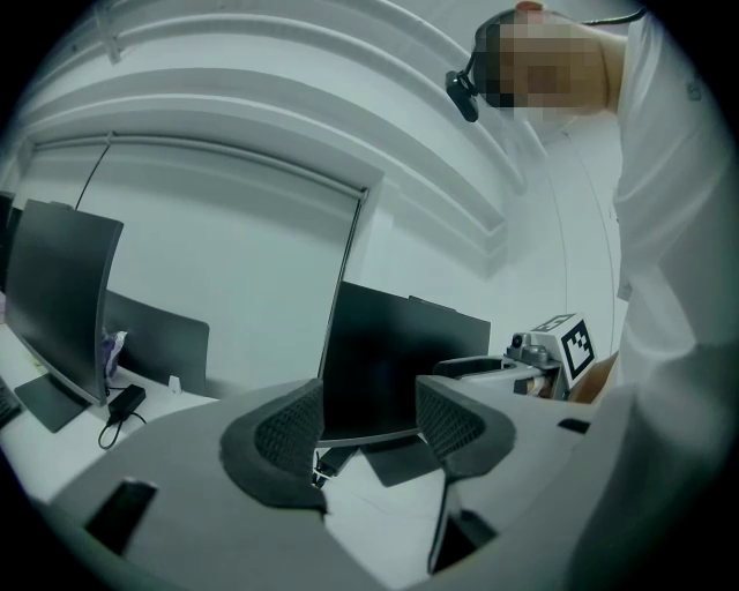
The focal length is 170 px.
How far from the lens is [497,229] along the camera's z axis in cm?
113.5

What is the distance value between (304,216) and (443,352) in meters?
0.816

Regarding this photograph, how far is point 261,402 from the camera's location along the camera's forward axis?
52 mm

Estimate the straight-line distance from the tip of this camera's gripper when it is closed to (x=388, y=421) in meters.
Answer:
0.309

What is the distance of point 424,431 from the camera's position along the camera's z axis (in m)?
0.077

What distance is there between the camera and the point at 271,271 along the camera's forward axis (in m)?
0.707

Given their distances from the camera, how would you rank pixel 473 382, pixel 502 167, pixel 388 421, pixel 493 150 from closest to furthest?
pixel 473 382 < pixel 388 421 < pixel 493 150 < pixel 502 167

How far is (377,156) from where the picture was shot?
27.78 inches

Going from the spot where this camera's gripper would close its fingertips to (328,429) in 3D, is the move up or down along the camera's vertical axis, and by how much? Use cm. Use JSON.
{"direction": "down", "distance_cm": 20.0}

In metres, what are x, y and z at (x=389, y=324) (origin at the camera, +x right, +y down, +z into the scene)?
(0.038, 0.061, 0.348)

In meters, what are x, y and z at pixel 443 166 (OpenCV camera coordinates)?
(0.405, -0.715, 0.798)

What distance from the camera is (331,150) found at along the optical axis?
641 millimetres

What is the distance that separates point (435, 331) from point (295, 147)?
0.956m

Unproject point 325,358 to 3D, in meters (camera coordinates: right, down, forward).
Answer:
(-0.082, 0.113, 0.292)

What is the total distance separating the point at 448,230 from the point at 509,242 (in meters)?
0.560

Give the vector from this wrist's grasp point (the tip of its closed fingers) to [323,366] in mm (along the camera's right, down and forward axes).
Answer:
(-92, 74, 179)

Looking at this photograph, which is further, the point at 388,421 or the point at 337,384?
the point at 388,421

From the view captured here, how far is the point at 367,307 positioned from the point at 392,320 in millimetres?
60

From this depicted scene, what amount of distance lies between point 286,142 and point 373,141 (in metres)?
0.424

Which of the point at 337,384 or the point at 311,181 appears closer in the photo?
the point at 337,384

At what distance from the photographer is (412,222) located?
0.820m

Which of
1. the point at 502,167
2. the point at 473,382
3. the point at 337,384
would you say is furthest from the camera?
the point at 502,167

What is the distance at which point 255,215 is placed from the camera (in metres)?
0.669

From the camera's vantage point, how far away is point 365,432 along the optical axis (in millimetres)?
300

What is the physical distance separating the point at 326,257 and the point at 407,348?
0.618 metres

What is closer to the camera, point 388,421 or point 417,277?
point 388,421

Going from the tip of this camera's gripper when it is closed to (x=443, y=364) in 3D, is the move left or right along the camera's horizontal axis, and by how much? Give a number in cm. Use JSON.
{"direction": "right", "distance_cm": 9.2}
